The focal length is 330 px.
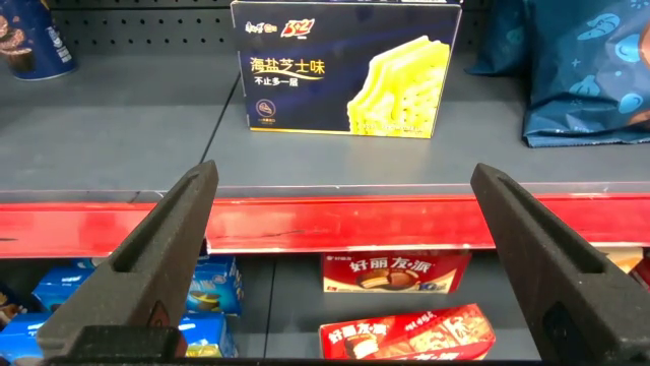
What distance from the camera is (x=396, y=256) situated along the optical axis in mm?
600

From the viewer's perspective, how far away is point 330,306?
643mm

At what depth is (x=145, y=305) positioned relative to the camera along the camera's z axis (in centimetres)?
7.2

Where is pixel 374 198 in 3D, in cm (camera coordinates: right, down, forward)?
(3.9, 1.2, 25.4)

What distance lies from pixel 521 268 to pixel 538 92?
0.286m

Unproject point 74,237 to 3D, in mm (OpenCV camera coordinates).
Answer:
(-188, 40, 248)

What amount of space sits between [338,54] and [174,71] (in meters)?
0.263

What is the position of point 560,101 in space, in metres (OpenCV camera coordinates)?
(0.211, -0.074, 0.293)

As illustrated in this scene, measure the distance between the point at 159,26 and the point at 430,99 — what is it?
37.7 centimetres

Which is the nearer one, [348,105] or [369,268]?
[348,105]

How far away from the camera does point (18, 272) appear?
0.584 meters

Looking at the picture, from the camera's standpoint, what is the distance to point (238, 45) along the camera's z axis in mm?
261

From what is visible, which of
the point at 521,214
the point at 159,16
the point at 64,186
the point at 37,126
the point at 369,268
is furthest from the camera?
the point at 369,268

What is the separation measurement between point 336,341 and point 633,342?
0.467m

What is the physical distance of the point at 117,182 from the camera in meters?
0.254

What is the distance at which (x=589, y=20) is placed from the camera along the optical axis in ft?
0.912

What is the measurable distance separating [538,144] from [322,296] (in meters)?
0.488

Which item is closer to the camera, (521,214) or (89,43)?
(521,214)

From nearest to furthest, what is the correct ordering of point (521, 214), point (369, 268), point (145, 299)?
point (145, 299), point (521, 214), point (369, 268)

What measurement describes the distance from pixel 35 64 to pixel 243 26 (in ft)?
1.018

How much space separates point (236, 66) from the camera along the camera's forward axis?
1.442 feet

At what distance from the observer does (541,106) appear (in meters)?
0.305
